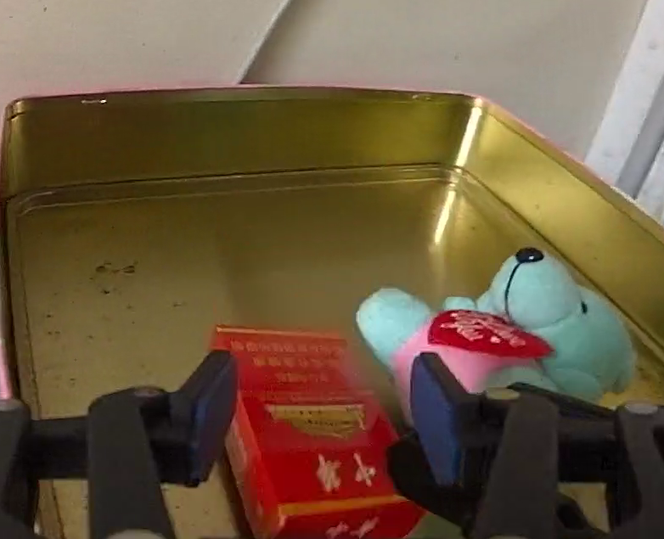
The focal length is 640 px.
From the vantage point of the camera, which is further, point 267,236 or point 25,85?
point 267,236

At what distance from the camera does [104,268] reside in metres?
0.29

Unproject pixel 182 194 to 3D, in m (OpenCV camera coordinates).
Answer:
(-0.085, -0.042, 0.351)

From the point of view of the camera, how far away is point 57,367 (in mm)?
233

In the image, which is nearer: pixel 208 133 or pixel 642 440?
pixel 642 440

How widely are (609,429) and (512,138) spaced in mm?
318

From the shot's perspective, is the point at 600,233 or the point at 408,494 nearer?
the point at 408,494

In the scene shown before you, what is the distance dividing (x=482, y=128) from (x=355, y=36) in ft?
0.35

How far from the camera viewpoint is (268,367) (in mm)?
228

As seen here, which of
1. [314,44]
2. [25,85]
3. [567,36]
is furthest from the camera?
[567,36]

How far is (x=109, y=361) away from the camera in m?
0.24

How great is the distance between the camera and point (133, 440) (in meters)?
0.09

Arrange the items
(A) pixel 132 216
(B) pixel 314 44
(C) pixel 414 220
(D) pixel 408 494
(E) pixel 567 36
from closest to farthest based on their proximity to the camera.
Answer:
(D) pixel 408 494, (A) pixel 132 216, (B) pixel 314 44, (C) pixel 414 220, (E) pixel 567 36

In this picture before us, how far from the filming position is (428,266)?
35.1 centimetres

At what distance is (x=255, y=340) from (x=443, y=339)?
0.231 feet

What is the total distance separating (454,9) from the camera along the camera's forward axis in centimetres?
38.6

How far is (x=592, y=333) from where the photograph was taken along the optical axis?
23.3cm

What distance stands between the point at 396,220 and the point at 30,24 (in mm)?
236

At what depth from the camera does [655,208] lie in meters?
0.55

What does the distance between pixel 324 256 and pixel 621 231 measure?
0.16 meters

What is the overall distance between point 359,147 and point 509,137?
0.317 feet

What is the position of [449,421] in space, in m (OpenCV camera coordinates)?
(0.021, 0.028, 0.113)

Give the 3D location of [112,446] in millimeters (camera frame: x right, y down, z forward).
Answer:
(-31, 26, 85)
